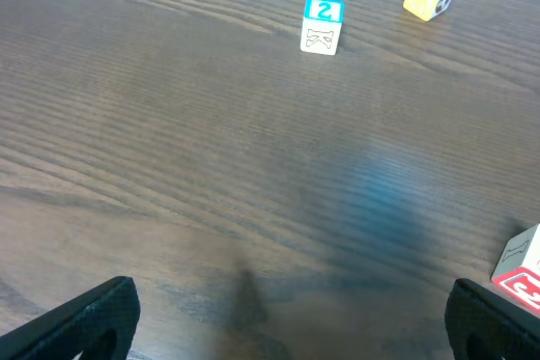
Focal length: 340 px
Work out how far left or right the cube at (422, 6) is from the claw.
12 cm to the right.
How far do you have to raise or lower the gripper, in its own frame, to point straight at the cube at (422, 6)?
8 cm up.
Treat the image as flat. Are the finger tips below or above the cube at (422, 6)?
Below.
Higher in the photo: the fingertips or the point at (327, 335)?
The fingertips.
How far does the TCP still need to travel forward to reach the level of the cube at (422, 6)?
27 cm.
